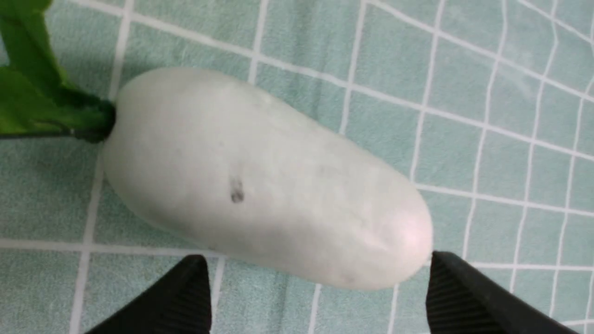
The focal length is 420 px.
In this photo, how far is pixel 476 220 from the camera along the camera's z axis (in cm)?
24.2

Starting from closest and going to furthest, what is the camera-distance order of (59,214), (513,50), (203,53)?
(59,214)
(203,53)
(513,50)

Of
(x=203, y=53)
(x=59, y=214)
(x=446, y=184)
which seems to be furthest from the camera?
(x=446, y=184)

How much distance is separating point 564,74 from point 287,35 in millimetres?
211

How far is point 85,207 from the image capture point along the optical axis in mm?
136

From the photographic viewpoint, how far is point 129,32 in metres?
0.14

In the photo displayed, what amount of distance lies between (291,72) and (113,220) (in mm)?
88

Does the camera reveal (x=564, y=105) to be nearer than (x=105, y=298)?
No

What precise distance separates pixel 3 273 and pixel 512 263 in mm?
259

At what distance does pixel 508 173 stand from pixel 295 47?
16.0 centimetres

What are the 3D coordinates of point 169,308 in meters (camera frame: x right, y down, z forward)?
(-0.028, 0.028, 0.088)

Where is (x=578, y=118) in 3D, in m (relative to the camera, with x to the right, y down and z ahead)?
(0.188, -0.039, 0.292)

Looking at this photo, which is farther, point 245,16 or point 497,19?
point 497,19

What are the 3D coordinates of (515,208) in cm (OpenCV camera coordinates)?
(12.9, 2.1, 26.1)

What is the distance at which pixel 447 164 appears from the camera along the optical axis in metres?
0.23

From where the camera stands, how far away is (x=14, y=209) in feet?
0.41

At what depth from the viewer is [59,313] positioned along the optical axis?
134 millimetres

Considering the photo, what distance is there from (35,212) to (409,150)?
0.16 m

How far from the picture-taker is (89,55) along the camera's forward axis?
13.5cm

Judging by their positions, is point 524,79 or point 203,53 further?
point 524,79

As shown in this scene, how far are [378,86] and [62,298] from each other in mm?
151

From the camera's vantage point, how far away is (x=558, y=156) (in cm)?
28.2

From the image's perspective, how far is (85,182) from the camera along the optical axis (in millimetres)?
136
